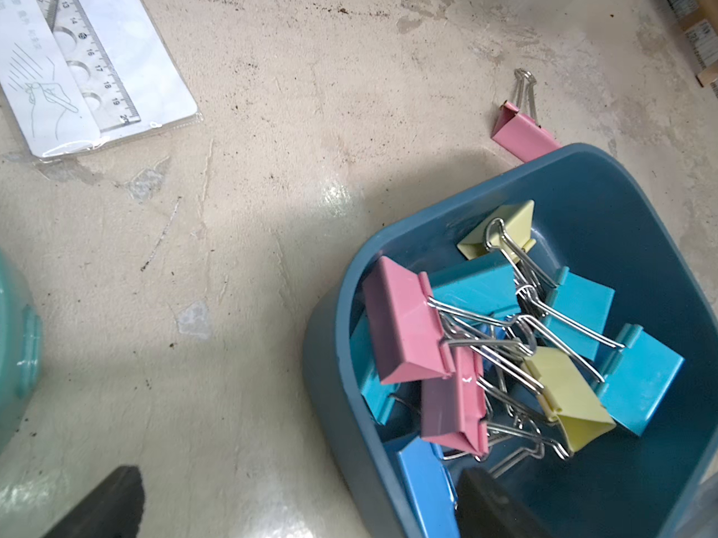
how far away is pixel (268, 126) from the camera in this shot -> Depth: 8.1 in.
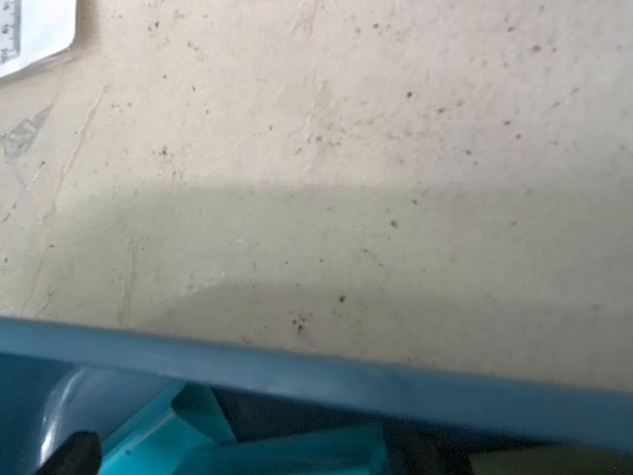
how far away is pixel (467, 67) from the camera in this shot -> Depth: 5.0 in.
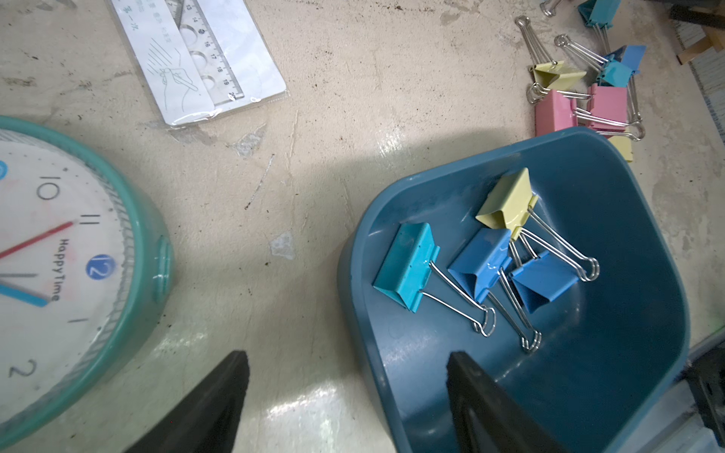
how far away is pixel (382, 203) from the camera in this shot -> Depth: 5.1 in.
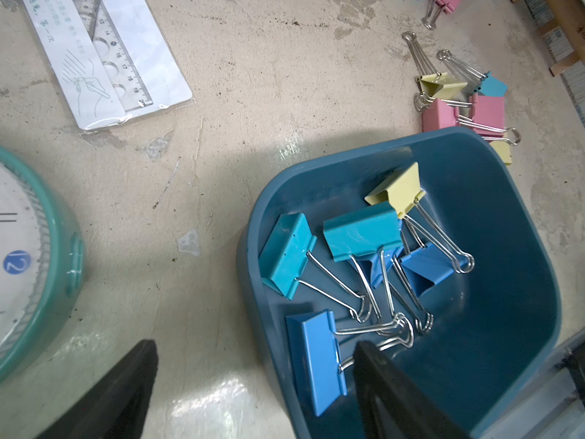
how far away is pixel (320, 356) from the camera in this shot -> Depth: 6.8 in.
